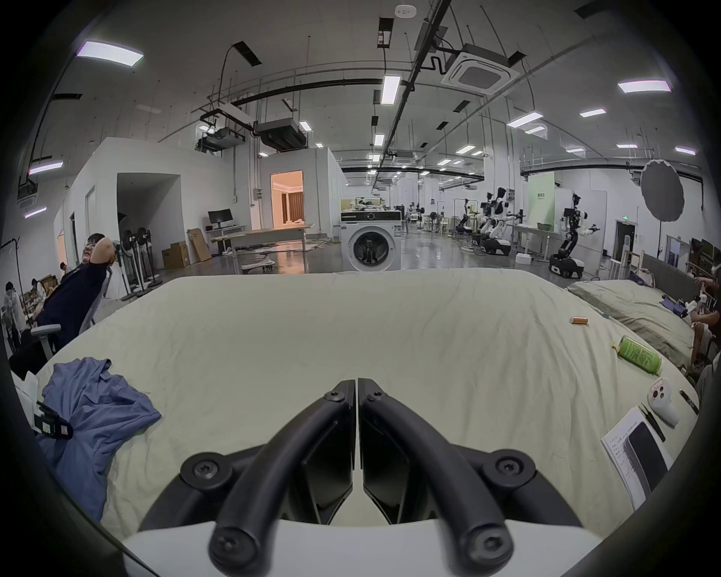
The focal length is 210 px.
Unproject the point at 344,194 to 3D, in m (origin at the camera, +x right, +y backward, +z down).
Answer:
(-0.617, -7.434, -3.516)

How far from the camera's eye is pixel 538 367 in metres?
0.298

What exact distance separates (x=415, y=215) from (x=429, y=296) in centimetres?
728.4

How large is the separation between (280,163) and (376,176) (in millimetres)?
3365

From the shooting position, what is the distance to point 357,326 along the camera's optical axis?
0.492 m

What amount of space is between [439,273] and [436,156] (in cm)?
826.4

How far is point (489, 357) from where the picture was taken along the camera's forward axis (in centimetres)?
35.1

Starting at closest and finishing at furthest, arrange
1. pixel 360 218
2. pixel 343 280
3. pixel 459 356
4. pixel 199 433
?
pixel 199 433, pixel 459 356, pixel 343 280, pixel 360 218

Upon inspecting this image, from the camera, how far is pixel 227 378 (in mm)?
316

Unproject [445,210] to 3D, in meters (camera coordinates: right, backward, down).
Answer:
(3.111, -7.063, -2.873)

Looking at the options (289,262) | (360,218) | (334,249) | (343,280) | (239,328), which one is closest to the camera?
(239,328)

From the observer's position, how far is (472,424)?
0.752 feet

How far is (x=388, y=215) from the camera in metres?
1.905

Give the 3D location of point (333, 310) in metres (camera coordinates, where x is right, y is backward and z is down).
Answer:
(-0.074, -0.575, 0.057)

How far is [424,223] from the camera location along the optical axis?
713.1 cm

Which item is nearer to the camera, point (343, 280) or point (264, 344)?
point (264, 344)

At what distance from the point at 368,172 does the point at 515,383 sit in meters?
8.145

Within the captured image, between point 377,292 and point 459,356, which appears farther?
point 377,292

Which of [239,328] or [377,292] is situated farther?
[377,292]

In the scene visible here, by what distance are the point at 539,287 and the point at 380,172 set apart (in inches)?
300.38

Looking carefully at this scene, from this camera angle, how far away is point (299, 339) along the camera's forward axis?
44.3 cm

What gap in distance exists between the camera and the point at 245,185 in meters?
5.371

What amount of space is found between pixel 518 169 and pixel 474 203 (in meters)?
2.154
